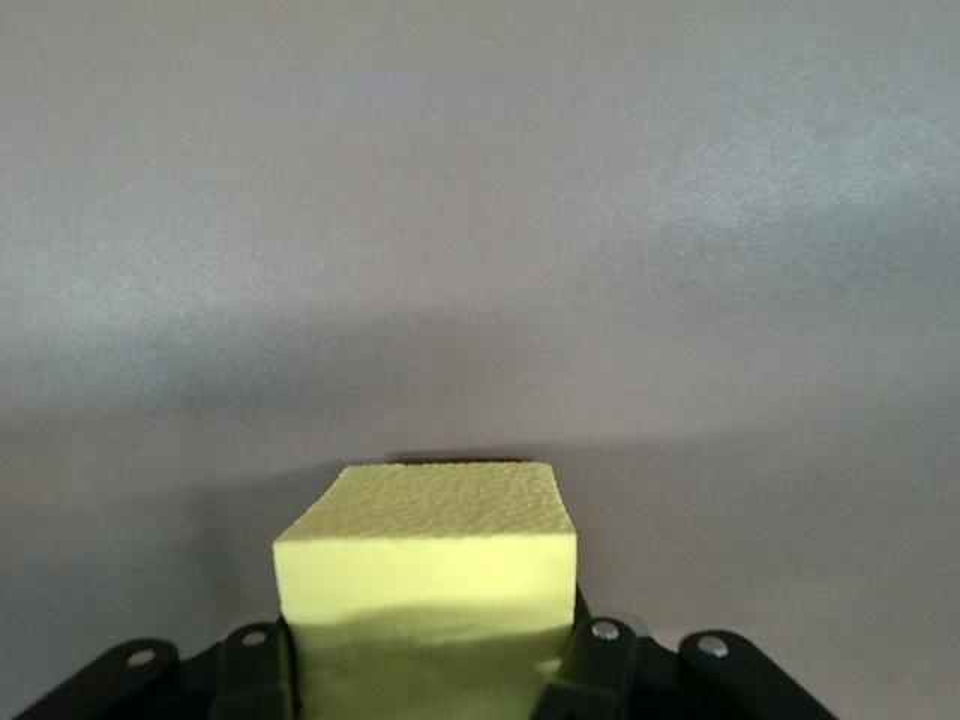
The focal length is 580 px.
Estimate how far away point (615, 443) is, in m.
0.181
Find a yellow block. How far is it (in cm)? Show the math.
Location: (428, 576)
Endpoints: (279, 591), (573, 591)
Apparent size = 573 − 279 = 294 px
Actual size ≈ 5.6 cm
Distance from the camera = focal length × actual size ÷ apparent size = 580 × 5.6 ÷ 294 = 11.0 cm
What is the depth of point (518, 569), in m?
0.109
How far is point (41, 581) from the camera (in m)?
0.199
